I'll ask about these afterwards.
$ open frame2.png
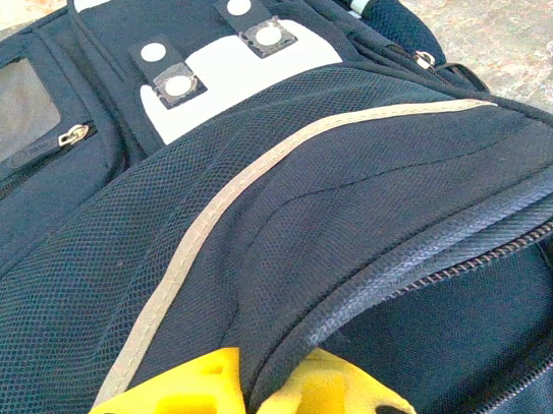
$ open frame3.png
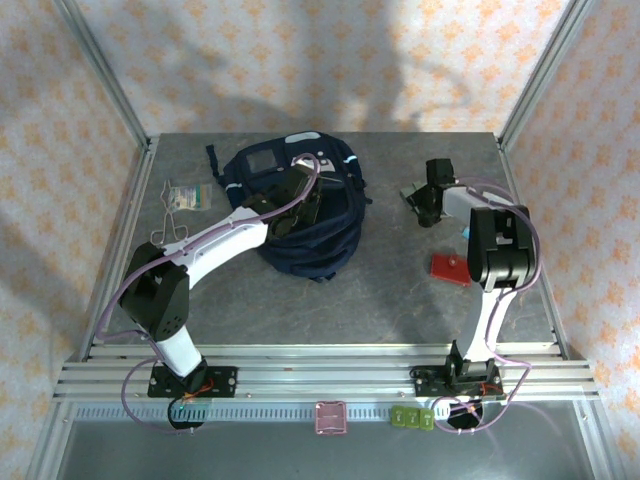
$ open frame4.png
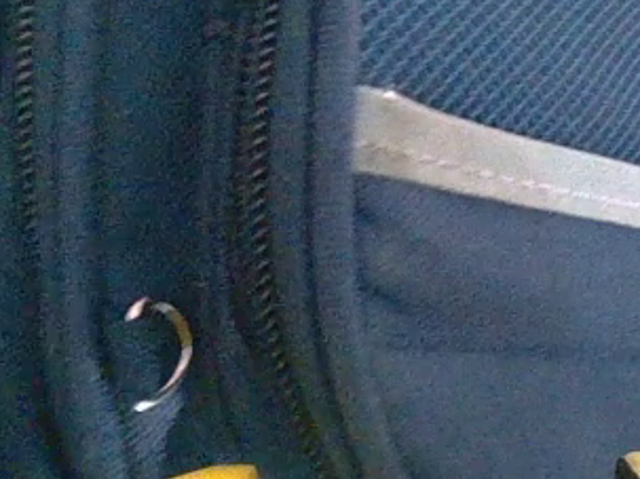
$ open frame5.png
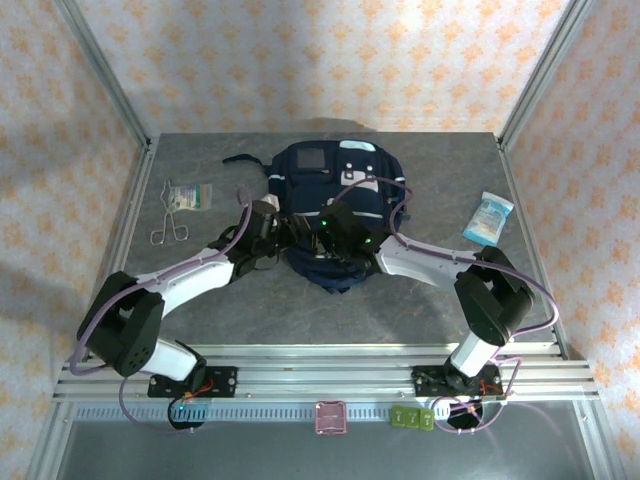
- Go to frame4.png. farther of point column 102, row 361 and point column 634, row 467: point column 102, row 361
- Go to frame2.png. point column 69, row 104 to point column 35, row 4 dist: 22.1 cm
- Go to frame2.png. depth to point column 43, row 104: 23.6 cm
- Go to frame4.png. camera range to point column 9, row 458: 11.1 cm
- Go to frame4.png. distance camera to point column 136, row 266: 10.6 cm
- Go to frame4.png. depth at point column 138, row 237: 10.6 cm
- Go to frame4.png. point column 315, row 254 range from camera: 9.0 cm
